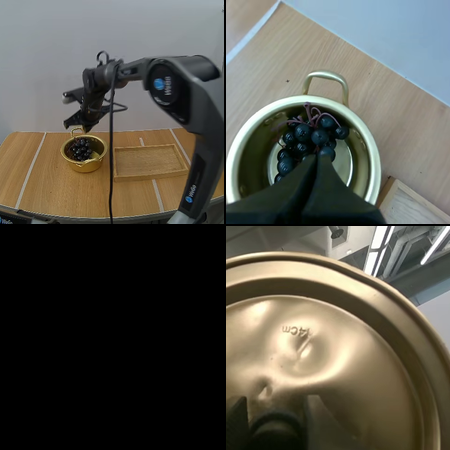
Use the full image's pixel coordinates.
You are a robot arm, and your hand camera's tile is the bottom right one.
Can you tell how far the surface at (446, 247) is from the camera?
397 cm
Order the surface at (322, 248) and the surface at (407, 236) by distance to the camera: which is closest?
the surface at (322, 248)
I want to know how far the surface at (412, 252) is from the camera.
411 cm
